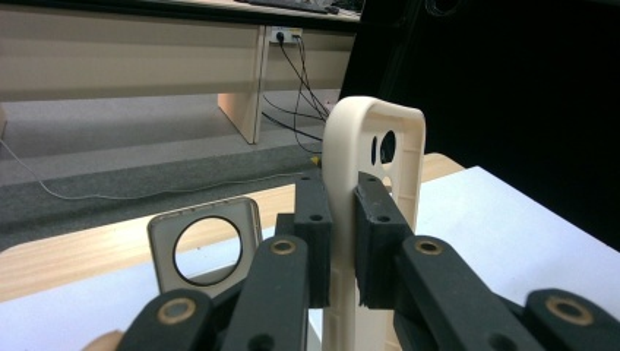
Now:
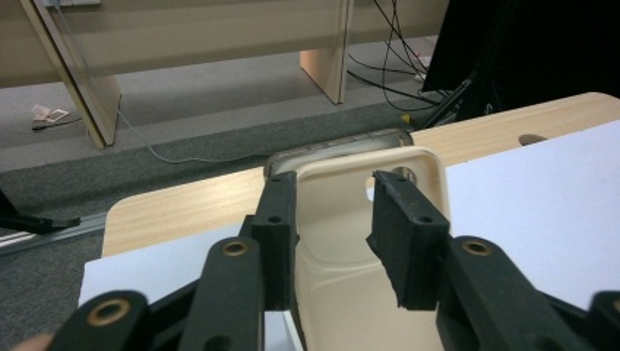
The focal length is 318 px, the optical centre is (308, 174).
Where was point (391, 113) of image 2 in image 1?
[302, 154]
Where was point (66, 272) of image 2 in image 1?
out of view
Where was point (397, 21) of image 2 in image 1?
[305, 74]
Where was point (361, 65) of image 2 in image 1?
[277, 108]
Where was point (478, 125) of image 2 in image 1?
hidden
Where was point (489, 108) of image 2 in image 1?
[382, 155]
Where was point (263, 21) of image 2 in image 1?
[180, 63]
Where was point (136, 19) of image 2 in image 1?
[35, 48]
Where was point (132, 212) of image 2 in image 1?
[22, 260]
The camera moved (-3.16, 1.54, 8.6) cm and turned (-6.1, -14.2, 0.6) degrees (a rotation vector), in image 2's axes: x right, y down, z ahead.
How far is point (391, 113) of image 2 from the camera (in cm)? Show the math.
Match in image 1: (302, 154)
Lens distortion: small
Without the rotation = (302, 154) rotated by (6.1, 14.2, -0.6) degrees = (382, 118)
Parallax in x = 382 − 391 = -9 px, too small to triangulate
Depth ≈ 172.8 cm
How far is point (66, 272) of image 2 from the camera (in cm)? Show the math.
Match in image 1: out of view, so can't triangulate
Depth ≈ 102.7 cm
